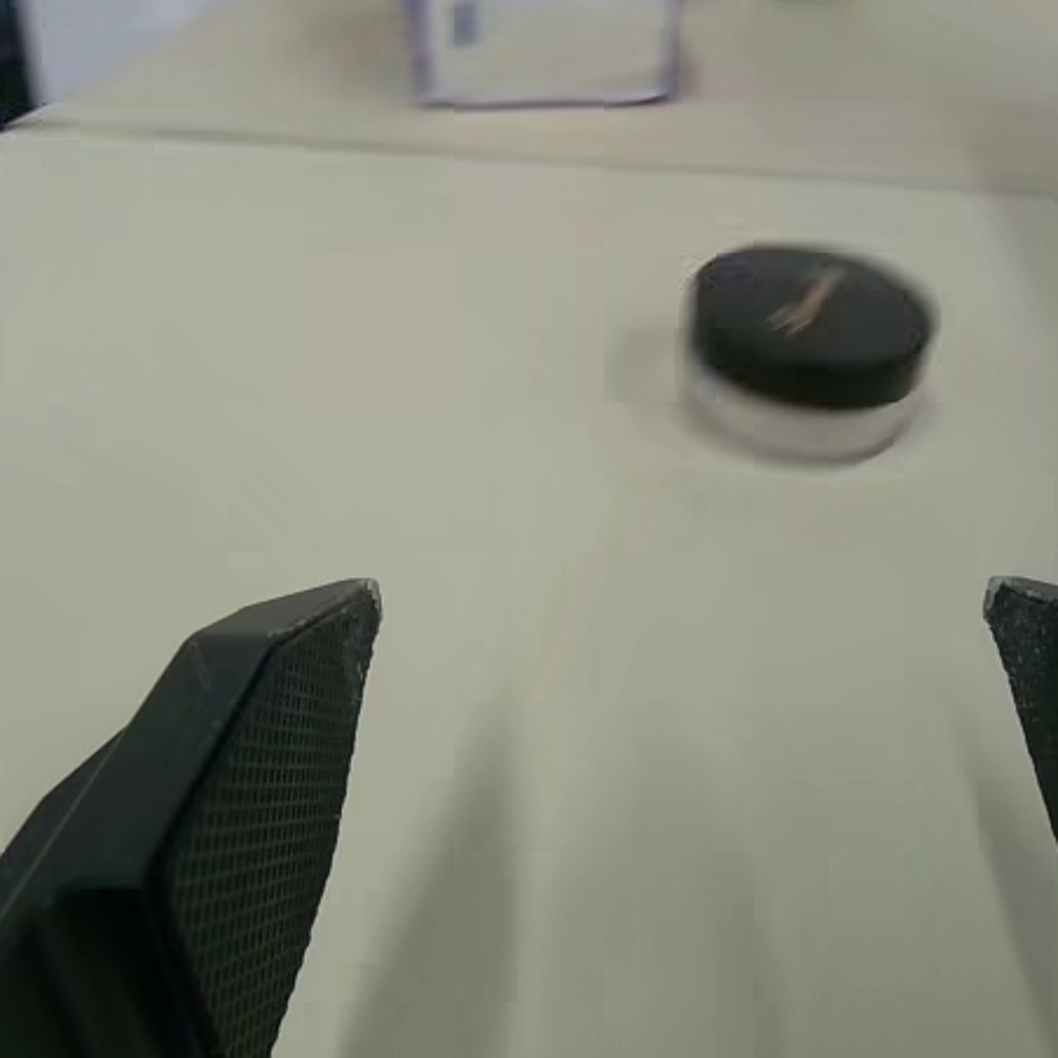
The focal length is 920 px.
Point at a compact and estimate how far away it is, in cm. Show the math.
Pixel: (808, 340)
Endpoints: (689, 343), (922, 364)
Size in the image = sqrt((922 - 689)^2 + (364 - 343)^2) = 234 px
Real size: about 4.9 cm
Distance from the camera = focal length * real size / size in the image = 920 * 4.9 / 234 = 19.3 cm
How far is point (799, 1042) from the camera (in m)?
0.109
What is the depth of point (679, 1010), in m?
0.113
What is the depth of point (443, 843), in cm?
13.0
